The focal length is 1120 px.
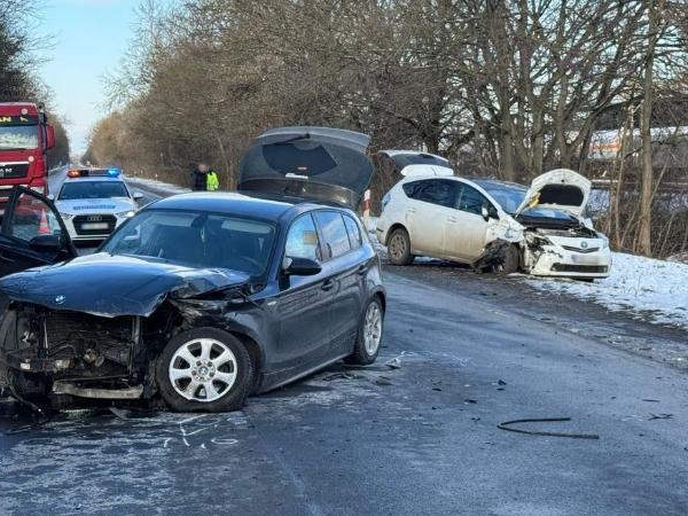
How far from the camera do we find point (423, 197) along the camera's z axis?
2118 centimetres

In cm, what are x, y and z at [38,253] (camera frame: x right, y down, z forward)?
(-252, -3, 921)

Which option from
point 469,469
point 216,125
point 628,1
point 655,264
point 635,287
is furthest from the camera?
point 216,125

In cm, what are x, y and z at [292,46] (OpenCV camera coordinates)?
(-157, -649, 3441)

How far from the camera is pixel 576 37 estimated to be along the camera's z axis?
28785 mm

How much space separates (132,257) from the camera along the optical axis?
8644mm

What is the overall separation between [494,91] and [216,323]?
24005 millimetres

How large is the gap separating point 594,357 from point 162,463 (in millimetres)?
5964

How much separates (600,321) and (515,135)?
686 inches

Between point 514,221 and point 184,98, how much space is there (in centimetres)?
4407

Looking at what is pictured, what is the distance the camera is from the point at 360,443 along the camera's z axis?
701cm

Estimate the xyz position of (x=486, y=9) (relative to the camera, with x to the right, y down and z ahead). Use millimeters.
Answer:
(3801, -6614, 30002)

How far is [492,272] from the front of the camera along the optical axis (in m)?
20.4

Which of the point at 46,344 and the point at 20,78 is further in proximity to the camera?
the point at 20,78

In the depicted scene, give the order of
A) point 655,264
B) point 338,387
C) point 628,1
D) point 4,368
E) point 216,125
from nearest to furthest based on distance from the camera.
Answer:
point 4,368 → point 338,387 → point 655,264 → point 628,1 → point 216,125

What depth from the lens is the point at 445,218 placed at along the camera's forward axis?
2052cm

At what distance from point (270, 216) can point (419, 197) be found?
12436 mm

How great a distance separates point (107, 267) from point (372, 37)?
24.5 meters

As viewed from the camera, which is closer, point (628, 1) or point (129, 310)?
point (129, 310)

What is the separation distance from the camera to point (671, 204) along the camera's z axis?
29973 mm

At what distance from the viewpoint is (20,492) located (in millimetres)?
5698

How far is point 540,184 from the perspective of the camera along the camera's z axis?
63.3ft

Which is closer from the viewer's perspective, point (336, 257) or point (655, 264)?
point (336, 257)
